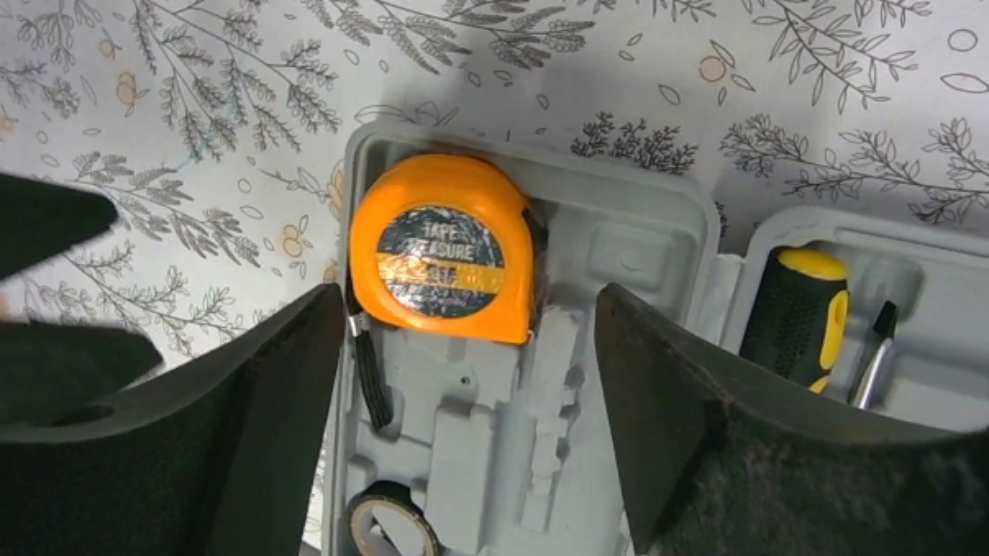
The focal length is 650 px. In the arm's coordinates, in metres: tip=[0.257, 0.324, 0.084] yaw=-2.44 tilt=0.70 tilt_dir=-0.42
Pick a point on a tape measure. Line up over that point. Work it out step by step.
Tape measure: at (448, 236)
Going straight down, the gripper lands at: (525, 242)
Gap right in the picture ≈ -0.022 m
Gap up in the picture ≈ 0.002 m
Picture right, in the arm's axes = (cos(yaw), sin(yaw)) = (cos(-2.44), sin(-2.44)) = (-0.764, -0.645)
Picture up, in the arm's axes = (-sin(yaw), cos(yaw)) = (0.645, -0.764)
Move = gap right · picture right + gap up · picture up = -0.022 · (-0.764, -0.645) + 0.002 · (0.645, -0.764) = (0.018, 0.013) m
Goal = tip + move = (0.257, 0.324) + (0.018, 0.013) = (0.275, 0.337) m
Length of the move = √(0.018² + 0.013²) = 0.022 m
Already lined up (within 0.02 m)? 0.022 ≥ 0.02, so no
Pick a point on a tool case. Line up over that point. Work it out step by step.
Tool case: at (494, 448)
Going straight down, the gripper lands at: (525, 242)
Gap right in the picture ≈ -0.015 m
Gap up in the picture ≈ -0.084 m
Picture right, in the arm's axes = (cos(yaw), sin(yaw)) = (cos(-2.44), sin(-2.44)) = (-0.764, -0.645)
Picture up, in the arm's axes = (-sin(yaw), cos(yaw)) = (0.645, -0.764)
Move = gap right · picture right + gap up · picture up = -0.015 · (-0.764, -0.645) + (-0.084) · (0.645, -0.764) = (-0.043, 0.074) m
Goal = tip + move = (0.257, 0.324) + (-0.043, 0.074) = (0.214, 0.398) m
Length of the move = √((-0.043)² + 0.074²) = 0.086 m
Already lined up (within 0.02 m)? 0.086 ≥ 0.02, so no
